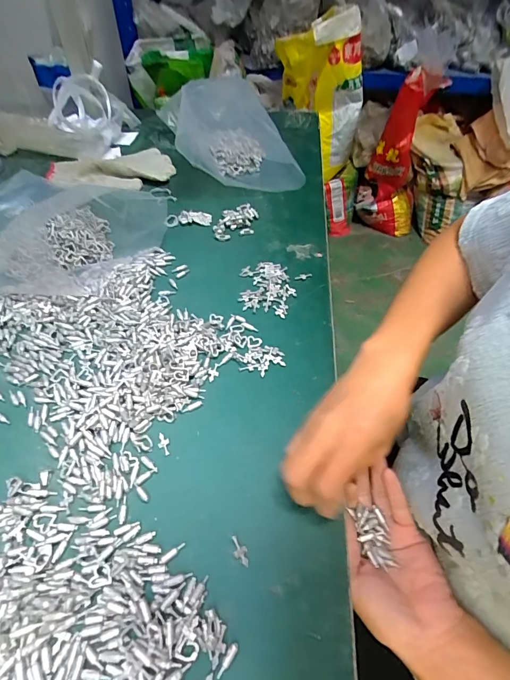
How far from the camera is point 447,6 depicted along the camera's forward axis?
144.2 cm

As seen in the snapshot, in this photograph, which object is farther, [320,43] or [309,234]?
[320,43]

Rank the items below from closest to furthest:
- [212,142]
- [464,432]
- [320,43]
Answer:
1. [464,432]
2. [212,142]
3. [320,43]

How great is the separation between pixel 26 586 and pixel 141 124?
80.2 cm

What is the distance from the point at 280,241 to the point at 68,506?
383 mm

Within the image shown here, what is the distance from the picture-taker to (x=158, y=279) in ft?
1.495

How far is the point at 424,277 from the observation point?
36.8 cm

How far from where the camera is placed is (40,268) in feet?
1.506

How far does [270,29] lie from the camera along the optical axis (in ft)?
5.226

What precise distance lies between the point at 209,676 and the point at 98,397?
0.723 ft

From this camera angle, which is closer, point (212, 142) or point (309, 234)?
point (309, 234)

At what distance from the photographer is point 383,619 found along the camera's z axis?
10.22 inches

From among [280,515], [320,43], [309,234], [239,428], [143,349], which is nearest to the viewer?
[280,515]

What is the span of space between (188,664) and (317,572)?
9.6 centimetres

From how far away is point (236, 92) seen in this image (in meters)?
0.692

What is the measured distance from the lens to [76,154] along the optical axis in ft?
2.330

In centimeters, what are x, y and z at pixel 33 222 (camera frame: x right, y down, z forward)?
(-29.5, -15.7, 50.4)

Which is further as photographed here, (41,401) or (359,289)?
(359,289)

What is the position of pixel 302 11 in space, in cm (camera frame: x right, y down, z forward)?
(18.0, -124.7, 143.6)

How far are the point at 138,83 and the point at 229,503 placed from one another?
2.075 metres

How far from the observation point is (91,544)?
271 mm

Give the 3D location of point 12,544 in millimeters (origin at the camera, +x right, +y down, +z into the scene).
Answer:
(-174, 146, 271)

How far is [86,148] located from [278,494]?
0.705m
